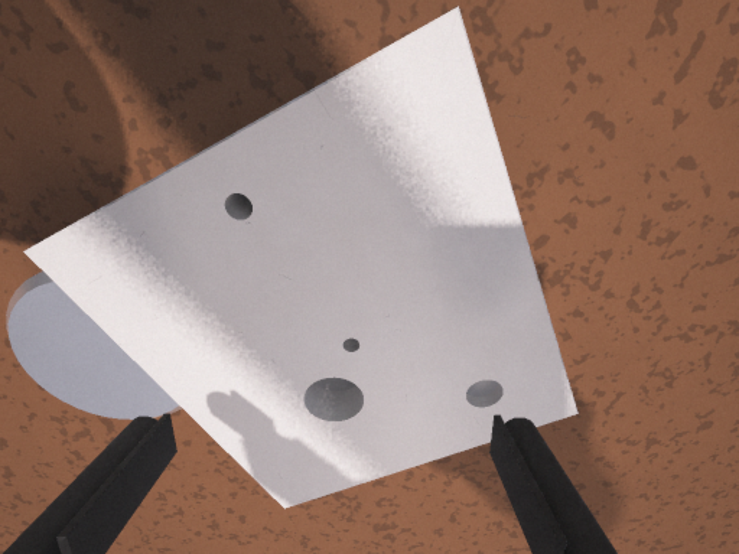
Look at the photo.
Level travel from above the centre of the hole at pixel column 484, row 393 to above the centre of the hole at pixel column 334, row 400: 2 in
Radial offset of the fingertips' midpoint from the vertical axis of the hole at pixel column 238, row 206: 2 in
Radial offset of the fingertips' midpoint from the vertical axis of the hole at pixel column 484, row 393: 2 in
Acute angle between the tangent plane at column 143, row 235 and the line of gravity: 90 degrees
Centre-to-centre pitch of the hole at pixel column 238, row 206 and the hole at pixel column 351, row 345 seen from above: 2 in
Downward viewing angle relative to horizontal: 63 degrees
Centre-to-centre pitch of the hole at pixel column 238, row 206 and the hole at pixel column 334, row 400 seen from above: 3 in
